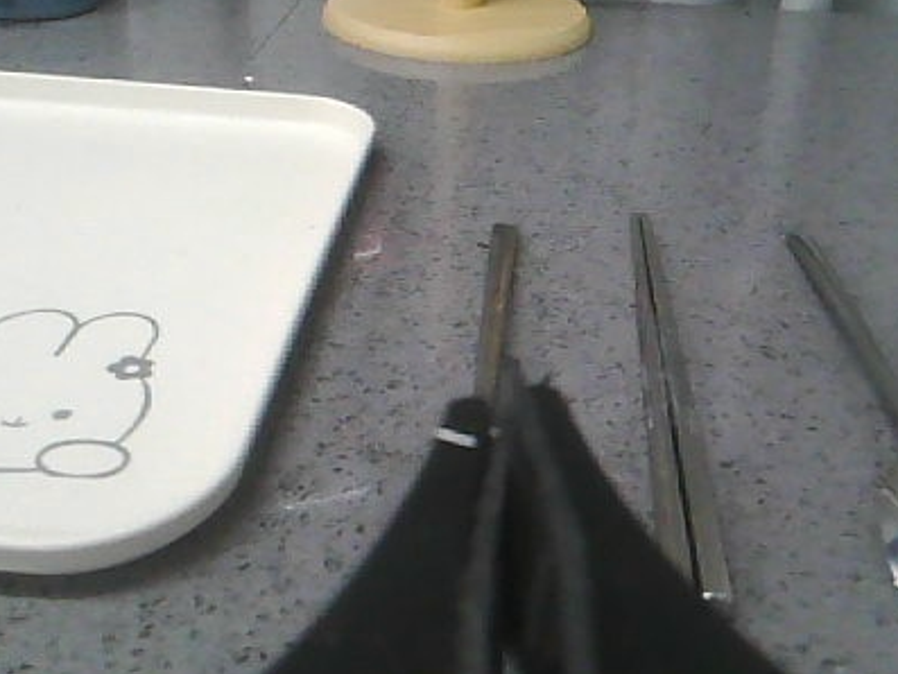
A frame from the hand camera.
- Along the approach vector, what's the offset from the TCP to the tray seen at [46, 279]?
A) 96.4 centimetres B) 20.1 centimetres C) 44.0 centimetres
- B
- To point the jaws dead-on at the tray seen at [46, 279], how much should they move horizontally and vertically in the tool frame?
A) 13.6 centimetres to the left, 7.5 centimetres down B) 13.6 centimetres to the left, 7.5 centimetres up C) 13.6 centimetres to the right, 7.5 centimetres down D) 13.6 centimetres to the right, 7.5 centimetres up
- A
